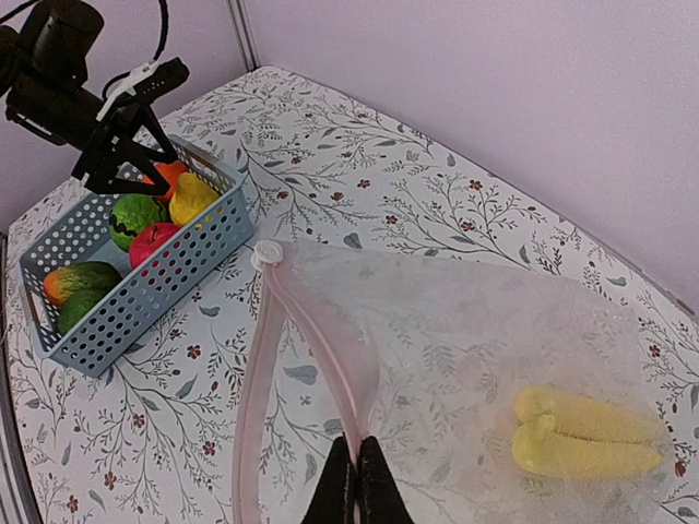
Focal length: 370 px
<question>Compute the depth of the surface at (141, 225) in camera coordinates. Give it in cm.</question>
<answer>About 39.6 centimeters from the camera.</answer>
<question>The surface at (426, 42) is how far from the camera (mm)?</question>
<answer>432 millimeters, roughly.</answer>
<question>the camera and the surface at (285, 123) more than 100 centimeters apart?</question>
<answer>No.</answer>
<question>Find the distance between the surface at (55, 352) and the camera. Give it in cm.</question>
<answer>It's 27.5 centimeters away.</answer>
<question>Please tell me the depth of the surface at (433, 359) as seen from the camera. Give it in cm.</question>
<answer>32.8 centimeters.</answer>
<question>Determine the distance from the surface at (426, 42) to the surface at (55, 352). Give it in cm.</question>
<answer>Close to 56.6 centimeters.</answer>
